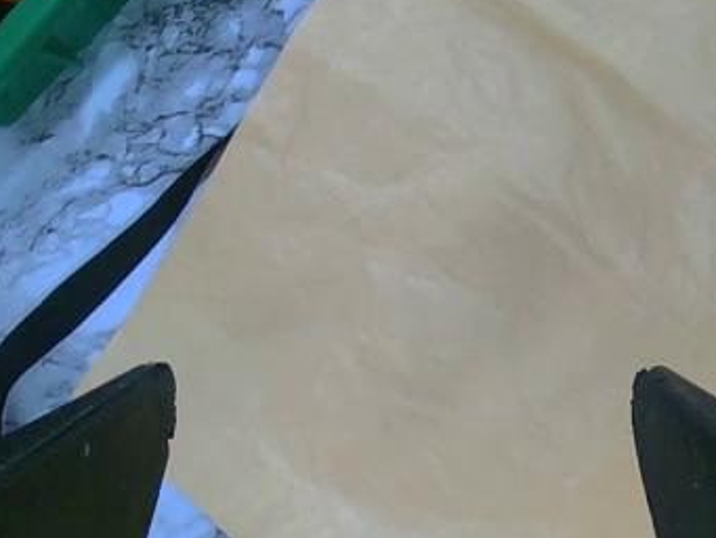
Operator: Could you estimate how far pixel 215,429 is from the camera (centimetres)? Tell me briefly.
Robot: I'd estimate 36.1 cm.
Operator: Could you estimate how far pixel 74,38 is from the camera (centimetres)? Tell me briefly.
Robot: I'd estimate 34.8 cm.
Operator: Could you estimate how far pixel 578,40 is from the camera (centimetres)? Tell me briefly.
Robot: I'd estimate 32.1 cm.
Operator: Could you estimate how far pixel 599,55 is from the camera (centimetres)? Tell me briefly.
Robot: I'd estimate 31.9 cm.
